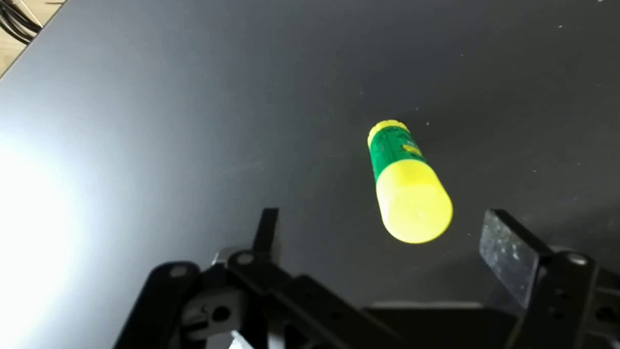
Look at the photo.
What depth does the camera see pixel (315,254) at?
That's 310 mm.
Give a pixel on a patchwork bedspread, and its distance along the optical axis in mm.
This image doesn't seem to have a patchwork bedspread in it.
Estimate how far from the lens pixel (493,295) is.
Depth: 312 mm.
What is the distance between the camera and the table seen at (291,95)?
That's 261 mm.
